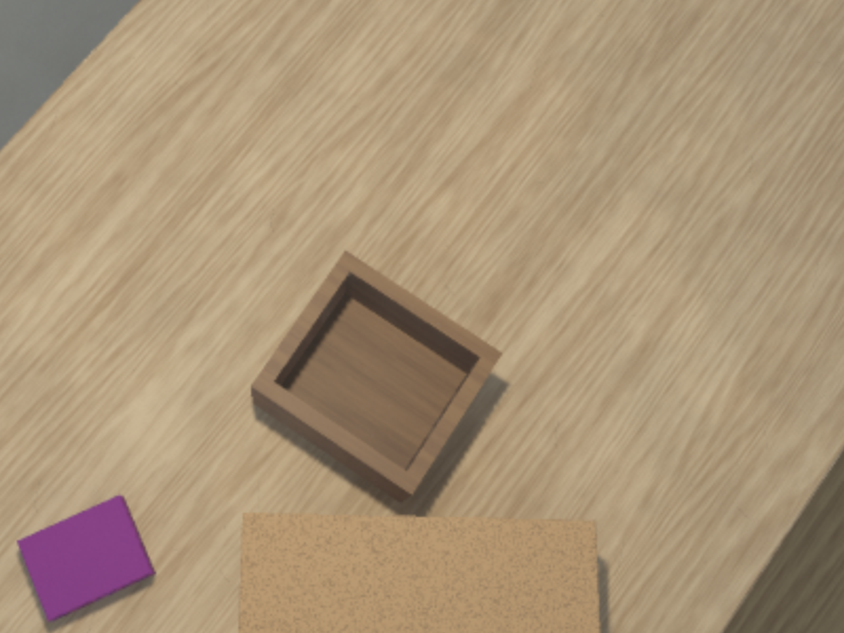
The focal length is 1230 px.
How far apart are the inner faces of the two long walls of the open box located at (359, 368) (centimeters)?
7.5 centimeters
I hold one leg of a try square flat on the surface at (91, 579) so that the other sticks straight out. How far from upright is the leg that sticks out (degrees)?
0 deg
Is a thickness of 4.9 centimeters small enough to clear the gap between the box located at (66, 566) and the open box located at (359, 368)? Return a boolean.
true
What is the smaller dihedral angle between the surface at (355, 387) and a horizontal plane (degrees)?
0 deg
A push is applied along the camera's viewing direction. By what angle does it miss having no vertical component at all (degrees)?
75 deg
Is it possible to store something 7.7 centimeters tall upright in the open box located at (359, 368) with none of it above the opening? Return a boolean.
false
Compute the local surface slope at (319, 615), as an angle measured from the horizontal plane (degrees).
0 deg
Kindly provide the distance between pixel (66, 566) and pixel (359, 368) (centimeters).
19.9 centimeters
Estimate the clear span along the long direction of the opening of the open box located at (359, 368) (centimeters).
8.7 centimeters
